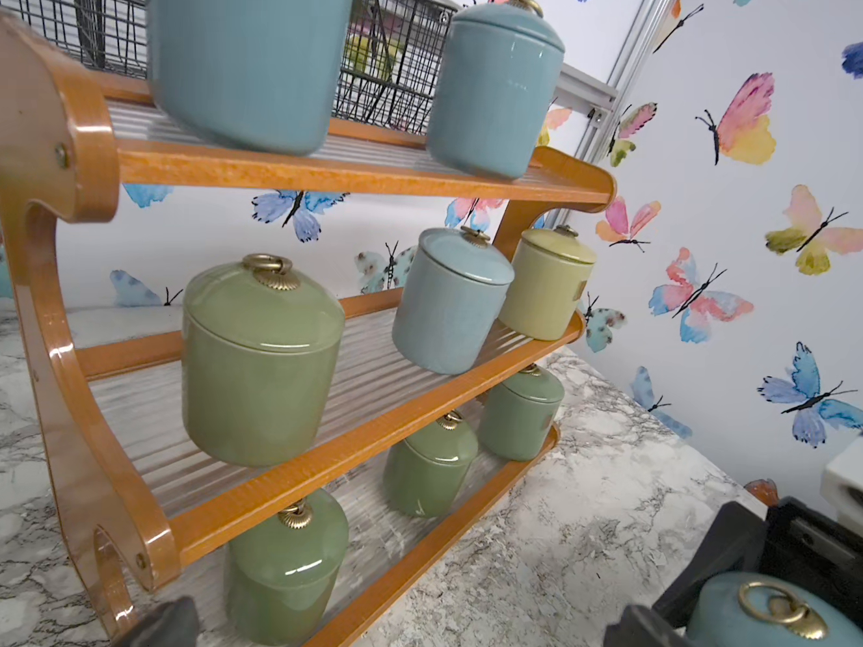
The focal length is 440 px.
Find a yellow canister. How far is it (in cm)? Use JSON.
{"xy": [555, 260], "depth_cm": 41.9}
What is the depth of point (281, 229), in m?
0.617
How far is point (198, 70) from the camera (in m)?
0.159
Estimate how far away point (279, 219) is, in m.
0.607
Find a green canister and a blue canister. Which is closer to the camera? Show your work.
Green canister: pixel (285, 555), depth ~ 25.8 cm
Blue canister: pixel (246, 35), depth ~ 15.4 cm
Comparison: 15.4 < 25.8
Answer: blue canister
